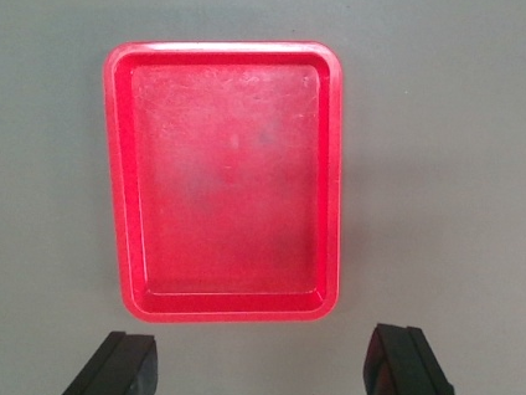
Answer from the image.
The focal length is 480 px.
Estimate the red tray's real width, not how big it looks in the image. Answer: 10.4 inches
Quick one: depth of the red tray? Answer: 22.5 inches
